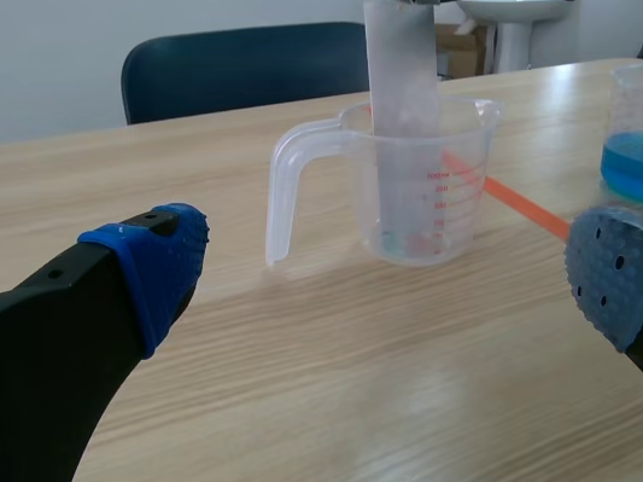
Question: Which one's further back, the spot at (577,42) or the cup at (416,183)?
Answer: the spot at (577,42)

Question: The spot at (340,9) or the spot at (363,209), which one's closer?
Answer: the spot at (363,209)

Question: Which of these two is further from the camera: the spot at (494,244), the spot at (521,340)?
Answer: the spot at (494,244)

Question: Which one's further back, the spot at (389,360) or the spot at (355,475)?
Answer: the spot at (389,360)

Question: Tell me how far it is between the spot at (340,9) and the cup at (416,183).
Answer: approximately 1.568 m

